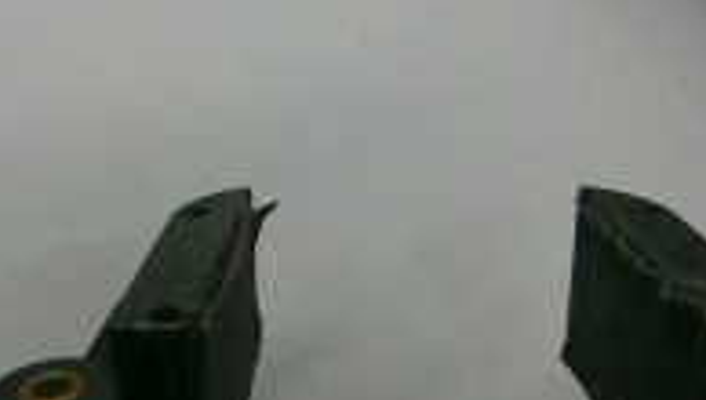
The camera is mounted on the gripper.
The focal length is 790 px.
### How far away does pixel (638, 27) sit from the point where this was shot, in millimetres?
In camera coordinates, pixel (638, 27) has a depth of 198 millimeters.

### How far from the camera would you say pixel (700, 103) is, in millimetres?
The camera depth at pixel (700, 103) is 184 millimeters.

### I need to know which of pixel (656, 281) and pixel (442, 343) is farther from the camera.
For pixel (656, 281) versus pixel (442, 343), the deeper object is pixel (442, 343).

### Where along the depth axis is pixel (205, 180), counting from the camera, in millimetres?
In camera coordinates, pixel (205, 180) has a depth of 141 millimeters.

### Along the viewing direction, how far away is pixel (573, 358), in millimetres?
Relative to the camera, pixel (573, 358) sits at a depth of 108 millimeters.

